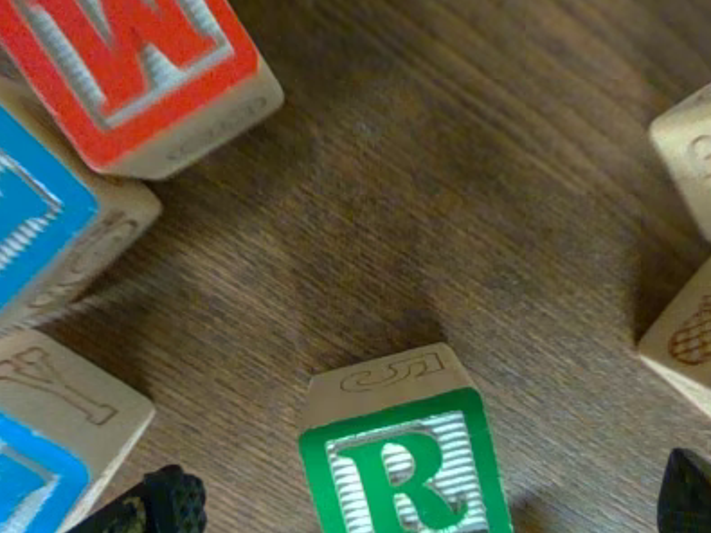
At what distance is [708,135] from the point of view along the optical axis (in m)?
0.100

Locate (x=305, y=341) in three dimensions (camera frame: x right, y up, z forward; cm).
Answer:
(-1.0, -1.5, 12.2)

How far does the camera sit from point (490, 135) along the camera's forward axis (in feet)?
0.386

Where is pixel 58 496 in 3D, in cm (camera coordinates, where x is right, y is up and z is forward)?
(-4.6, -3.6, 9.3)

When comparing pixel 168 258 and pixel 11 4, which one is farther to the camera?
pixel 168 258

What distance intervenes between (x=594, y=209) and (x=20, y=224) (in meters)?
0.103

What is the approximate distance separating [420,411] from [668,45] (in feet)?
0.297

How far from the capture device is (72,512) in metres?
0.094

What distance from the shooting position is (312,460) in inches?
3.64

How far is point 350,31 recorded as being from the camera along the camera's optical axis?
116 mm

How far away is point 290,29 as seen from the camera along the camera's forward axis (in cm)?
11.6

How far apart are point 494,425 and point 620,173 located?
60 millimetres

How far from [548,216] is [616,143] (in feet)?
0.068

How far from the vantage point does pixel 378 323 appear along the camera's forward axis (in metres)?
0.122

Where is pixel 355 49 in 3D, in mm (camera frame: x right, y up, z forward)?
(0, 42, 117)

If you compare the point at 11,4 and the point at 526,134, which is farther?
the point at 526,134

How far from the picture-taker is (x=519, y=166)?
0.118 m

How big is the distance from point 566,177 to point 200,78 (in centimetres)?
7.3

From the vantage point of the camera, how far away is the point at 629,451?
0.124 metres

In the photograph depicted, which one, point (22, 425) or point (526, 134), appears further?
point (526, 134)

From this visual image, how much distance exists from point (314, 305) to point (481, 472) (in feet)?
0.158
